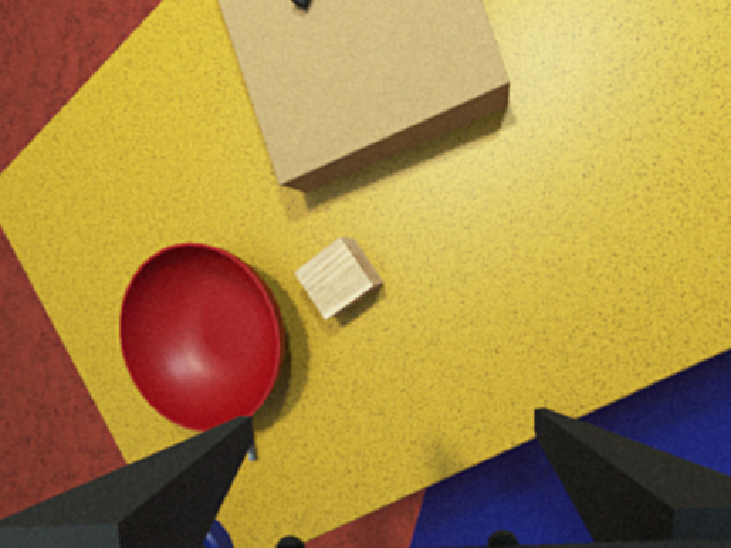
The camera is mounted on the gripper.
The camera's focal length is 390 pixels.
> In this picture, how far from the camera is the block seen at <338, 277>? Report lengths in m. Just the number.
0.336
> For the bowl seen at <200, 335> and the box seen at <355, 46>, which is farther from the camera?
bowl
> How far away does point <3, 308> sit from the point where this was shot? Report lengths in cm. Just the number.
182.4
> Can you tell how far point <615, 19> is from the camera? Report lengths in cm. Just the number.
28.5
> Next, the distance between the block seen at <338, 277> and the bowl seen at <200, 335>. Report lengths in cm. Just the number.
18.5
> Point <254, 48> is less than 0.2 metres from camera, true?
nope
